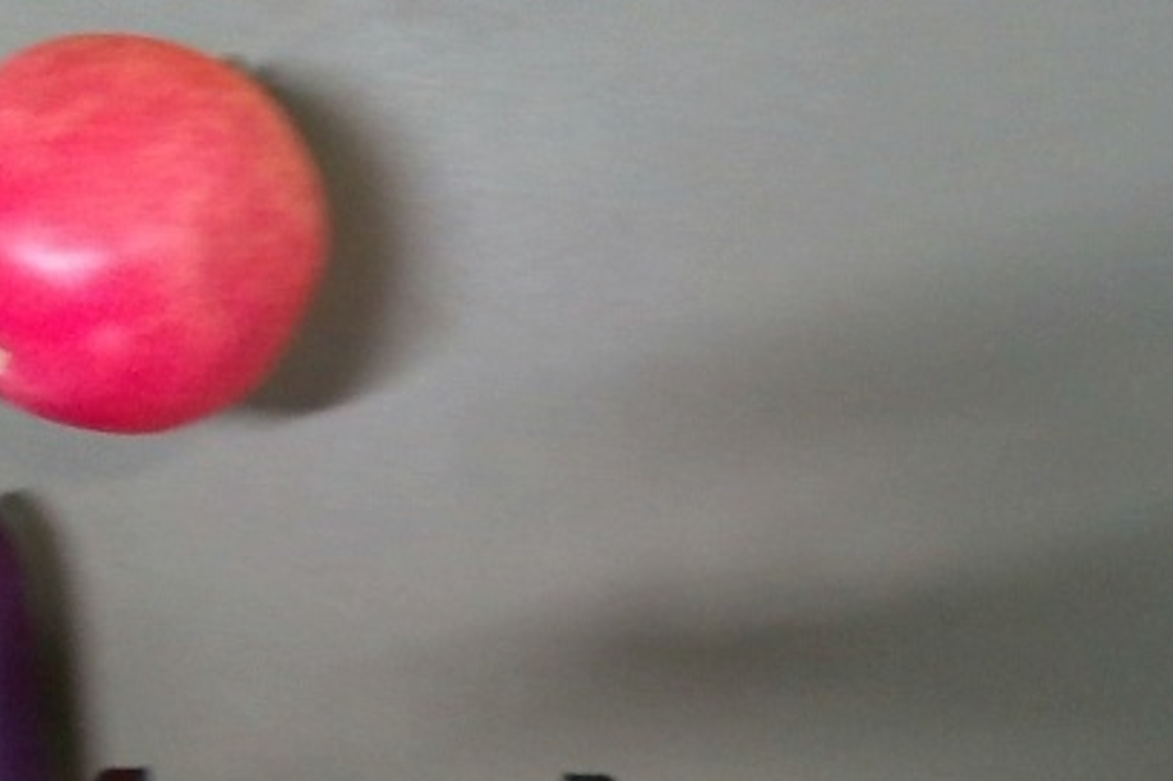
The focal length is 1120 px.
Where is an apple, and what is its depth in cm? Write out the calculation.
Location: (119, 203)
Edge pixels: (119, 33), (119, 430)
Apparent size = 430 - 33 = 397 px
Real size ≈ 7.3 cm
Depth = focal length × real size / apparent size = 1120 × 7.3 / 397 = 20.6 cm
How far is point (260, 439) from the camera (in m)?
0.274
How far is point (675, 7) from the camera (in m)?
0.236
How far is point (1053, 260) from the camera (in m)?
0.227
